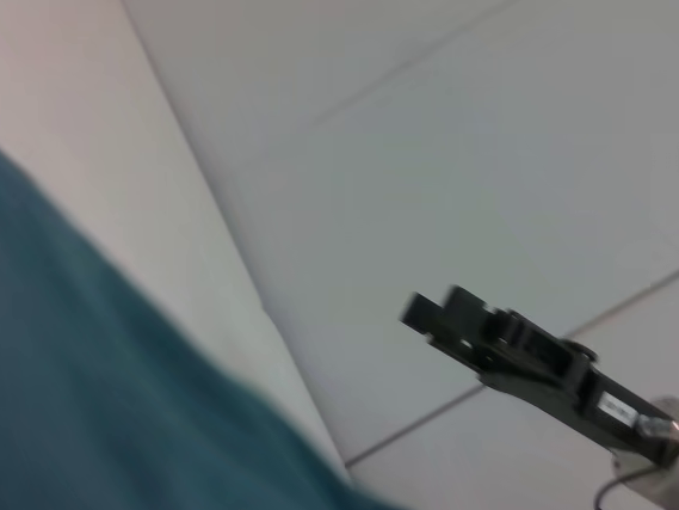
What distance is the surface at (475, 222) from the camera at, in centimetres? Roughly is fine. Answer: ~77 centimetres
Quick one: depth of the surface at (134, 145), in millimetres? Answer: ~633 millimetres
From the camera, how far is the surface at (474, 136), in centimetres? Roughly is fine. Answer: ~80 centimetres
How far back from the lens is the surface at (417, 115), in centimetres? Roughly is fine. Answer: ~83 centimetres
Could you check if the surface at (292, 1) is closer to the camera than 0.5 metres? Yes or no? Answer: No
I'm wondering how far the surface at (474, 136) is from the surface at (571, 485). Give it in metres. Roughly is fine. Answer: ~0.37 metres
